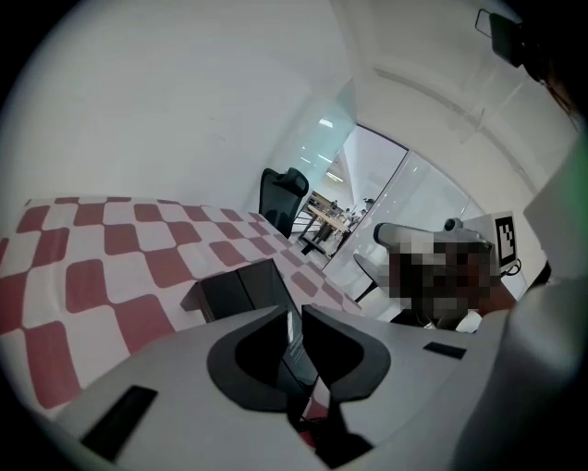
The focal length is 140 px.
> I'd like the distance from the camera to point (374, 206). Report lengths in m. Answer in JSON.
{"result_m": 1.64}
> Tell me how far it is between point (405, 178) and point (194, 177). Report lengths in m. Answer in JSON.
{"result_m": 2.15}
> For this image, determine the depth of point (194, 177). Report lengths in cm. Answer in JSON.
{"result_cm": 75}
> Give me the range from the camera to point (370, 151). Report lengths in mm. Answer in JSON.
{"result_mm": 1819}
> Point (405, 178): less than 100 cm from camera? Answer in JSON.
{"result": false}
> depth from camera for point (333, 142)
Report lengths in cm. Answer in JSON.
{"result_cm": 157}
